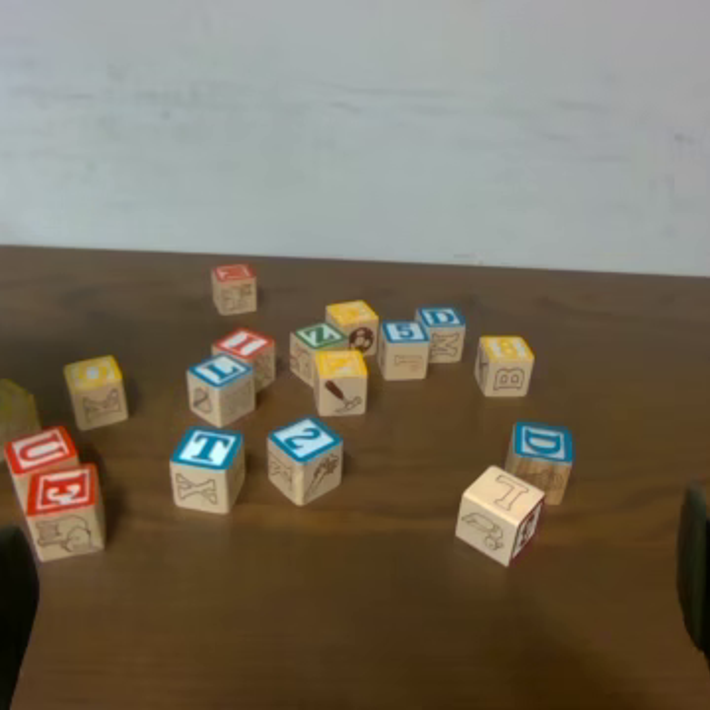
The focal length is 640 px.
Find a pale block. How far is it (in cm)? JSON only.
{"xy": [501, 503], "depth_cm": 30.5}
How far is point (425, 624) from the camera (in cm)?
28.2
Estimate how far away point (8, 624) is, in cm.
8.5
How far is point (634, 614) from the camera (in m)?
0.290
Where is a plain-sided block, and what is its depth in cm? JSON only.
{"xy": [208, 462], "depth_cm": 31.8}
